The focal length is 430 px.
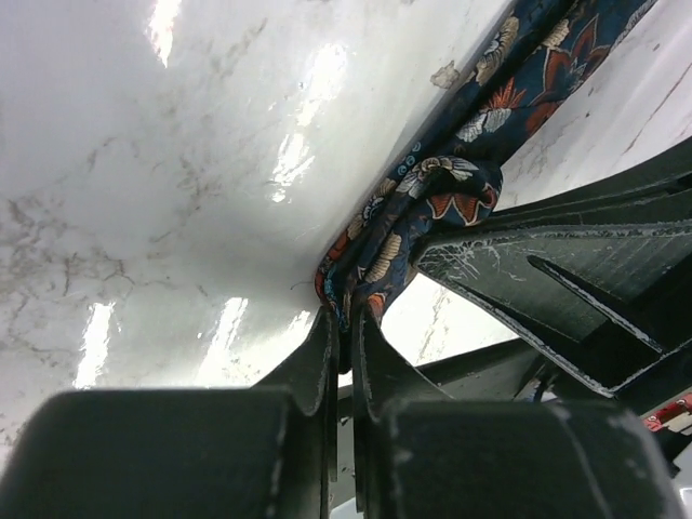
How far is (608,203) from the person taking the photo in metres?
0.129

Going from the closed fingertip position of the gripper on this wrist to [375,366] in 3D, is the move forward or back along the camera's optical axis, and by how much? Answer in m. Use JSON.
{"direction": "back", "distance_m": 0.059}

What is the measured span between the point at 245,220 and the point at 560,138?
5.70 inches

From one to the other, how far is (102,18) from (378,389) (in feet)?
0.254

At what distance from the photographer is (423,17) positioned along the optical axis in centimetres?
10.3

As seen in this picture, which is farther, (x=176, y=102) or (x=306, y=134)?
(x=306, y=134)

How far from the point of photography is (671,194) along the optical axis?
0.404 ft

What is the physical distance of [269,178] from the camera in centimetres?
10.6

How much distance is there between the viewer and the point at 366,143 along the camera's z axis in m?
0.117

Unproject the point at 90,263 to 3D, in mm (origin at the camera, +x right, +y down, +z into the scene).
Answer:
(-57, 0, 91)

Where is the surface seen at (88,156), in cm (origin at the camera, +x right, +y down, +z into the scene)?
(-4.9, -2.0, 7.8)

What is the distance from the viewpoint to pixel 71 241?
0.283ft

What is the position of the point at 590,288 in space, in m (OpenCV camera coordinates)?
(0.077, 0.009, 0.135)

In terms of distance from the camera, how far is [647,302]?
137 millimetres

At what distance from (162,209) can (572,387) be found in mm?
491

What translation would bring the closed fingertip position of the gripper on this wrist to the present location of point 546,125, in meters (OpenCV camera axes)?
(0.079, -0.073, 0.019)

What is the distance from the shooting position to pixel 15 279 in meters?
0.084

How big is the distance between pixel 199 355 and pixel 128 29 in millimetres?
91

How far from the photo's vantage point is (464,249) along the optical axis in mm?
134

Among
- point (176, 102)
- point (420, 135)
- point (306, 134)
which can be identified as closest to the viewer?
point (176, 102)

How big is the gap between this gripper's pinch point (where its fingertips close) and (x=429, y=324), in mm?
84

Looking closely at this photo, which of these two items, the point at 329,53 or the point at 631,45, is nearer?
the point at 329,53

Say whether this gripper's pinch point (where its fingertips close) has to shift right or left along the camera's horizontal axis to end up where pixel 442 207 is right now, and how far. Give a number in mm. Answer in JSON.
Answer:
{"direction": "right", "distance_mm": 30}

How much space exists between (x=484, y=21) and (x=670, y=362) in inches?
4.59

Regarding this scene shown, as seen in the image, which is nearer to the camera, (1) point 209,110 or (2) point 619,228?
(1) point 209,110

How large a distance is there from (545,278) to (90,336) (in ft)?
0.431

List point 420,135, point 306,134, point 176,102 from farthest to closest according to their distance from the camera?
1. point 420,135
2. point 306,134
3. point 176,102
